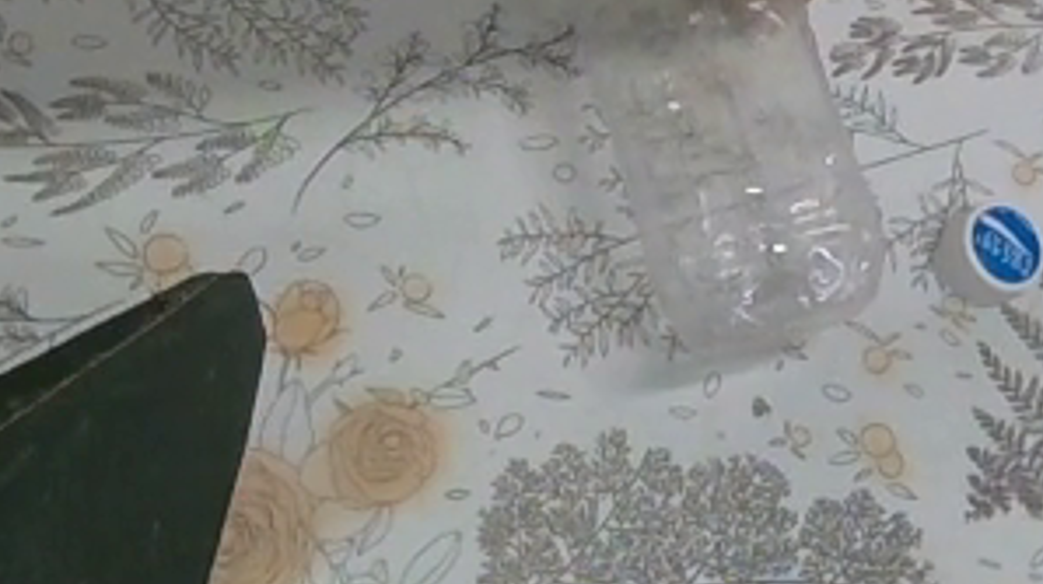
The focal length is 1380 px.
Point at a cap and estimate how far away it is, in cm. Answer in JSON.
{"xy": [988, 257], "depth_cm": 41.5}
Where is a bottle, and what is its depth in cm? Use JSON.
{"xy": [733, 145], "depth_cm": 38.9}
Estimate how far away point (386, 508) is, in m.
0.343
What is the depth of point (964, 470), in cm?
40.3
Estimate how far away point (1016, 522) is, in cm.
40.3
